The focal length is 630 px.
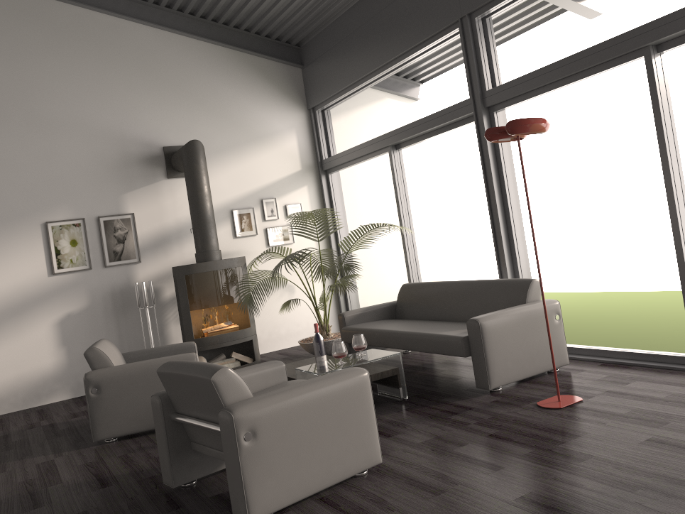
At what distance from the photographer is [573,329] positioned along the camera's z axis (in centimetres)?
636

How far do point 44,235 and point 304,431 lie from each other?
4959 mm

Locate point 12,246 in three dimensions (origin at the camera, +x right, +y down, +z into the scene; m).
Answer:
(-3.48, -0.11, 6.64)

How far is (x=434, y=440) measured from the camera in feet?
12.0

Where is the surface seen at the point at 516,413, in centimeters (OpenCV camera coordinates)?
(108, 97, 392)

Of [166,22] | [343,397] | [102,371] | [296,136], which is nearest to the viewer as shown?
[343,397]

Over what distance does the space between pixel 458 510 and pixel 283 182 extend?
5985 mm

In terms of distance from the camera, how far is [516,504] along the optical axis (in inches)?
106

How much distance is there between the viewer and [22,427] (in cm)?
574

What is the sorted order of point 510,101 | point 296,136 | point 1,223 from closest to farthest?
point 510,101, point 1,223, point 296,136

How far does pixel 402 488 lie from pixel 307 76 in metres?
6.36

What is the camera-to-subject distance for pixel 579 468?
116 inches

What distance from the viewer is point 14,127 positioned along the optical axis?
6.71m

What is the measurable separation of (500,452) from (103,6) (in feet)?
21.6

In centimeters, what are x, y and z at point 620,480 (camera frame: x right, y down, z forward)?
(121, 97, 276)

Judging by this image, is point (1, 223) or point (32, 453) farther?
point (1, 223)

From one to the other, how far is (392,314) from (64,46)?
4.72 meters

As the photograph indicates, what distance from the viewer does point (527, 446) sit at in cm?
333

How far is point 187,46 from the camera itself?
7679 millimetres

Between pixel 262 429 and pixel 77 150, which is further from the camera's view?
pixel 77 150

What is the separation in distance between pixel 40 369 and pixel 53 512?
367cm

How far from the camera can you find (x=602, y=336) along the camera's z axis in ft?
19.2

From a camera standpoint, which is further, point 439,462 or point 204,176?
point 204,176
